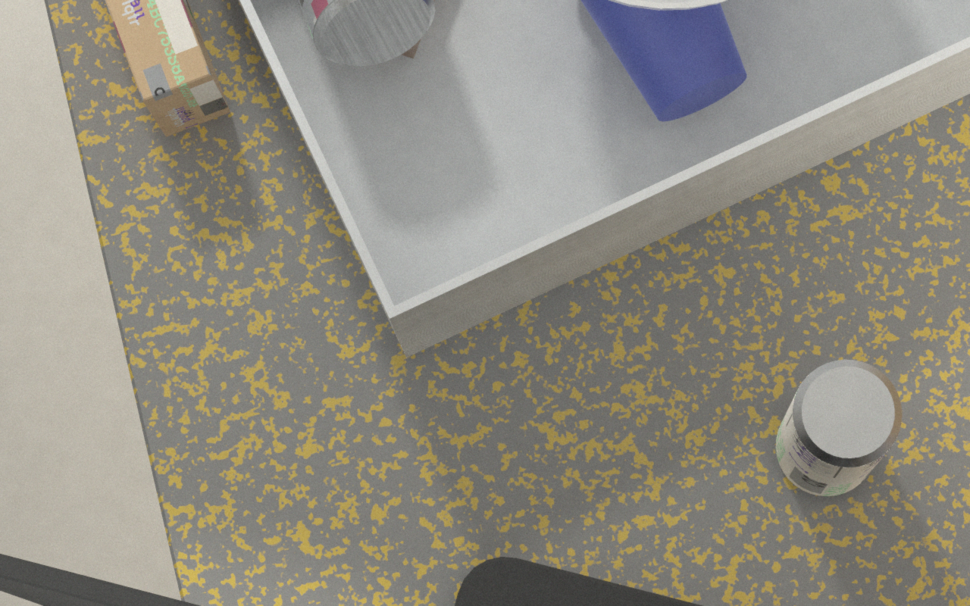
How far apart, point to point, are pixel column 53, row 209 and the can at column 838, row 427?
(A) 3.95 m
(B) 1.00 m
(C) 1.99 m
B

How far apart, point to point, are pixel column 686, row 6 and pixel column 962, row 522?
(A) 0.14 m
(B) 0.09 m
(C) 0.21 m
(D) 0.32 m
D

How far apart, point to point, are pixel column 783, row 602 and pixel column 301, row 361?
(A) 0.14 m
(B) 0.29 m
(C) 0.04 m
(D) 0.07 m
B

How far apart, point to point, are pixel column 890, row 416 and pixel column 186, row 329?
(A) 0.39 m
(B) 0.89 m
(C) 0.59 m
A

